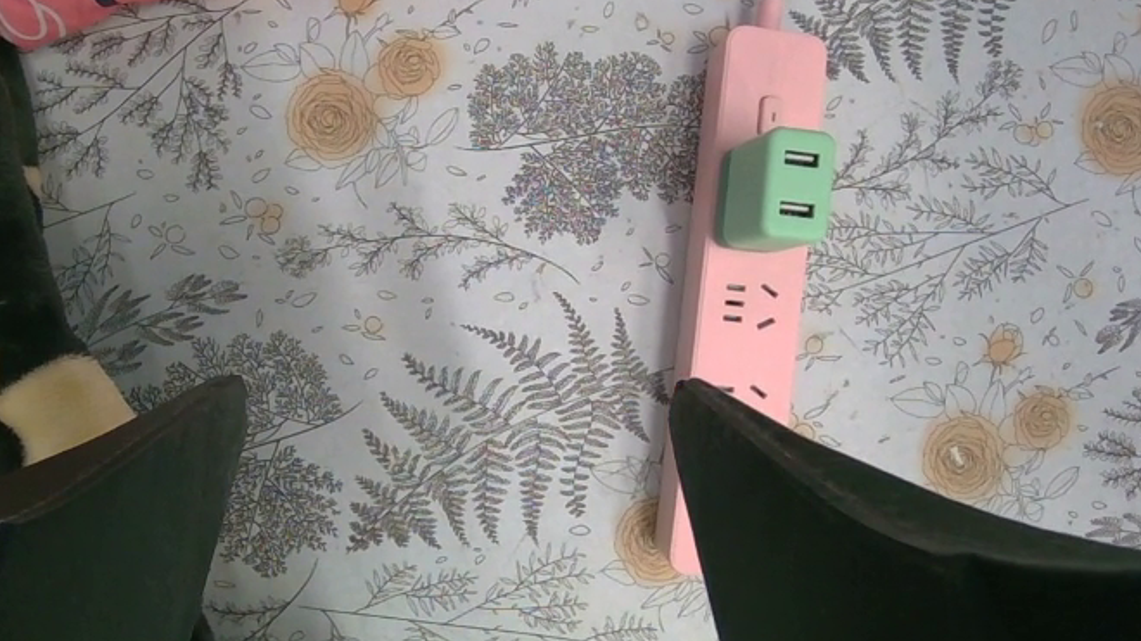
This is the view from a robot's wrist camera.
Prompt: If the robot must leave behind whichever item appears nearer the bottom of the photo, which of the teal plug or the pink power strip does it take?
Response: the pink power strip

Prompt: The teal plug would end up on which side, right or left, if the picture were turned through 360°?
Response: right

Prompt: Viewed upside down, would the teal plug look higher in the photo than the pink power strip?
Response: yes

